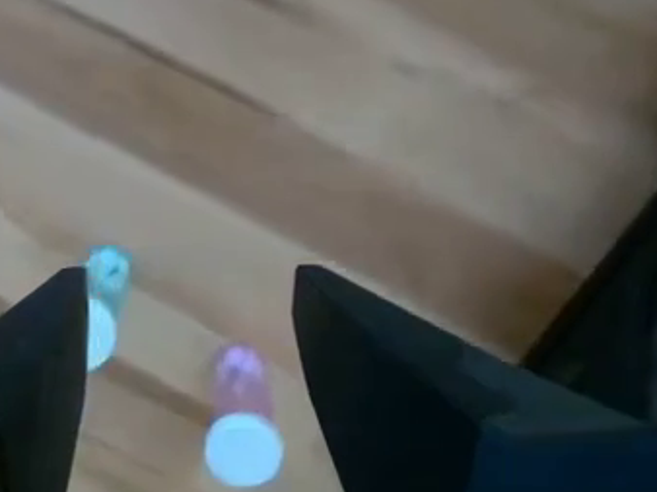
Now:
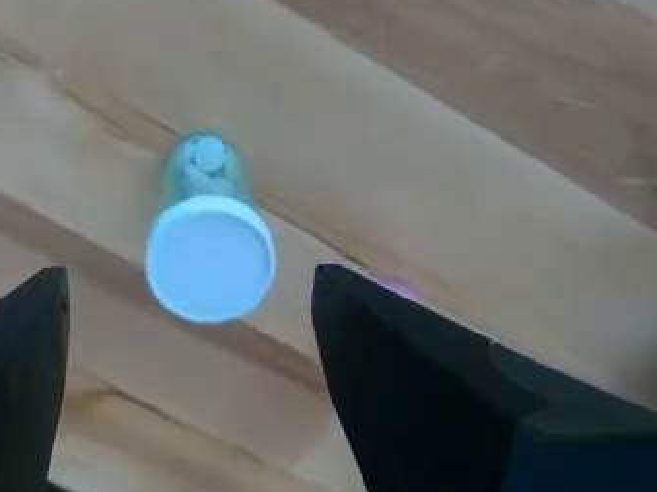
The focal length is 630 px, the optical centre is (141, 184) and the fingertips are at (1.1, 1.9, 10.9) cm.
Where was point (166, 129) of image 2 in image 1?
[82, 243]
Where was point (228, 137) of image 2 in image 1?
[123, 248]
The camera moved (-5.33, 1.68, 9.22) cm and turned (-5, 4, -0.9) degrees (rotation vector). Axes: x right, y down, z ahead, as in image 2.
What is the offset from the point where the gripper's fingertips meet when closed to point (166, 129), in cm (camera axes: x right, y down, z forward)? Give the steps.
Match in image 1: (82, 243)
Lens distortion: small
Corrected for the turn = (82, 243) rotated by (5, -4, 0.9) degrees = (37, 187)
Disparity in x = 37 - 166 = -129 px
Pixels from centre = 37 - 141 = -104 px
Depth = (focal length * move right - pixels from centre * move ahead) / disparity = (630 * (-5.33) - (-104) * 9.22) / (-129) = (-3357.9 - (-958.88)) / (-129) = -2399.02 / (-129) = 18.6 cm
Right of the camera = (x - centre x) * depth / focal length = (166 - 141) * 18.6 / 630 = 0.7 cm
Down from the camera = (y - centre y) * depth / focal length = (129 - 184) * 18.6 / 630 = -1.6 cm
Offset = (right, down, depth) - fingertips = (0.7, -1.6, 18.6) - (1.1, 1.9, 10.9) = (-0.4, -3.5, 7.7) cm
Would the fingertips close on that exact spot? no
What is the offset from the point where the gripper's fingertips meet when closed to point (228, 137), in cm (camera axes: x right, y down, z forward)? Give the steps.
Match in image 1: (123, 248)
Lens distortion: small
Corrected for the turn = (123, 248) rotated by (5, -4, 0.9) degrees = (78, 192)
Disparity in x = 78 - 228 = -150 px
Pixels from centre = 78 - 141 = -63 px
Depth = (focal length * move right - pixels from centre * move ahead) / disparity = (630 * (-5.33) - (-63) * 9.22) / (-150) = (-3357.9 - (-580.86)) / (-150) = -2777.04 / (-150) = 18.5 cm
Right of the camera = (x - centre x) * depth / focal length = (228 - 141) * 18.5 / 630 = 2.6 cm
Down from the camera = (y - centre y) * depth / focal length = (137 - 184) * 18.5 / 630 = -1.4 cm
Offset = (right, down, depth) - fingertips = (2.6, -1.4, 18.5) - (1.1, 1.9, 10.9) = (1.5, -3.3, 7.6) cm
Would the fingertips close on that exact spot? no
